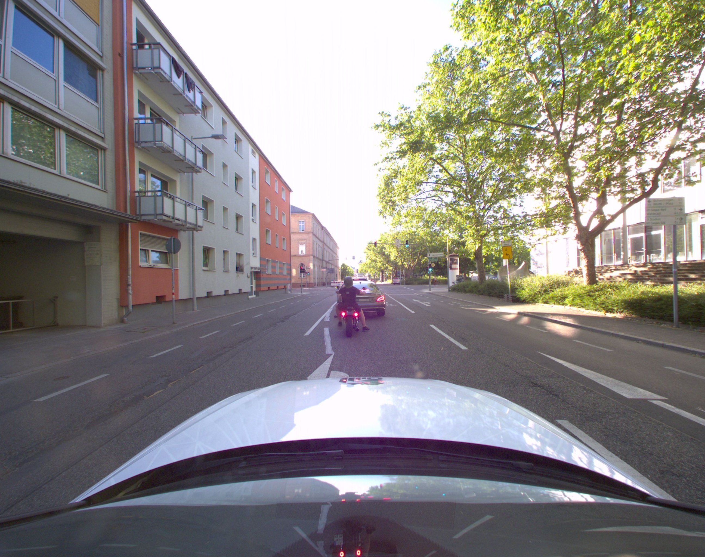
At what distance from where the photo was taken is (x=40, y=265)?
9.09 m

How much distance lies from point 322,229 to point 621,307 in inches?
2210

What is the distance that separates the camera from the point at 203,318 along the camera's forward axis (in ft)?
36.5

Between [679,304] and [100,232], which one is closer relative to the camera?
[679,304]

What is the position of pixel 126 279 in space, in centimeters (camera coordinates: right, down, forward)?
(-838, 9, 956)

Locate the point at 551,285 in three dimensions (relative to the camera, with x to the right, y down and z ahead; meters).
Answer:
(9.71, 0.41, 13.19)

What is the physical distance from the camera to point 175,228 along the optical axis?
38.6 ft

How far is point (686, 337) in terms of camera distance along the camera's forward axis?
6206mm

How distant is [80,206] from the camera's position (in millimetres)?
7328

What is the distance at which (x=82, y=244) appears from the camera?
9.07 meters

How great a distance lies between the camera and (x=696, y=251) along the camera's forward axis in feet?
58.6

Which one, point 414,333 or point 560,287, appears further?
point 560,287

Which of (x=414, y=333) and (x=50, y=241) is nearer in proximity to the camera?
(x=414, y=333)

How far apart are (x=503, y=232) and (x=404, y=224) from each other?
8.03 metres

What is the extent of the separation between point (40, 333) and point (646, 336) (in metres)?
16.4

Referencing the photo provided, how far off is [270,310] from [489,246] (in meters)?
18.1

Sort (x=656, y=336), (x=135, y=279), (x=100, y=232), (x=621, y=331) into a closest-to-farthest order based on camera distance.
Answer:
(x=656, y=336) → (x=621, y=331) → (x=100, y=232) → (x=135, y=279)

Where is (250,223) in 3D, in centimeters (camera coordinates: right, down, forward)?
(-834, -414, 2063)

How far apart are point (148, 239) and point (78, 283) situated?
2747 millimetres

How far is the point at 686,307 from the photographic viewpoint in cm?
713

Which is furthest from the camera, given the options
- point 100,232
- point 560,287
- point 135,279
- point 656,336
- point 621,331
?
point 560,287

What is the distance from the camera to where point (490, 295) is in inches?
716

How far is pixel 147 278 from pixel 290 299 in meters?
11.7
